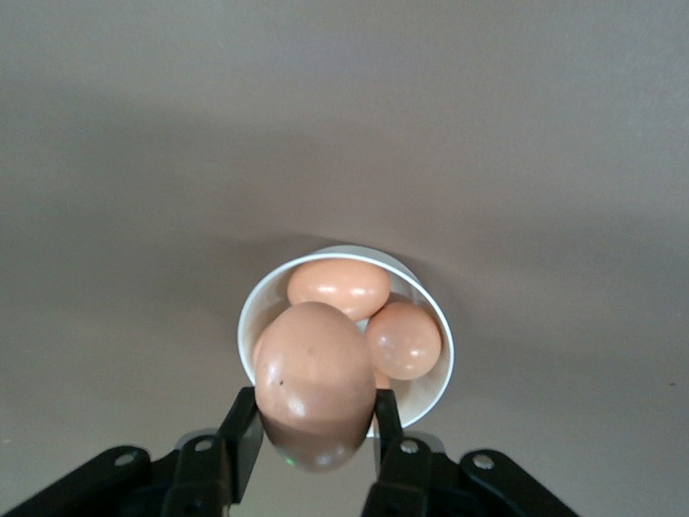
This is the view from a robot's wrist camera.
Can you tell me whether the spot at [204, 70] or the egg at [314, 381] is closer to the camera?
Checking the spot at [204, 70] against the egg at [314, 381], the one with less depth is the egg at [314, 381].

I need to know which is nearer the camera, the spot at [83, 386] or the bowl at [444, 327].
Of the spot at [83, 386] and the bowl at [444, 327], the one in front from the camera's view is the bowl at [444, 327].

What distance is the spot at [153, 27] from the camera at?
Along the camera's viewing axis, the spot at [153, 27] is 0.222 m out.

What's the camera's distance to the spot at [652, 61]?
The range from the camera to the spot at [652, 61] is 0.196 m.

